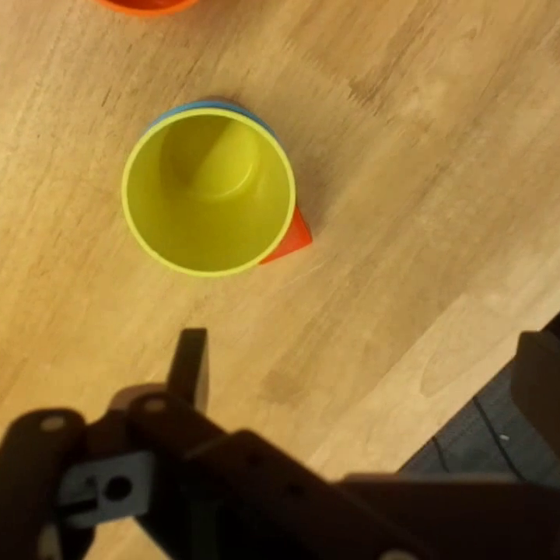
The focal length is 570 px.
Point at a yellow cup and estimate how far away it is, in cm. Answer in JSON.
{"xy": [210, 195], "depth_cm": 36.0}
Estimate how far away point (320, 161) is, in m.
0.357
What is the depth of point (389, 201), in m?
0.370
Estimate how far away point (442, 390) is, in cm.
44.0
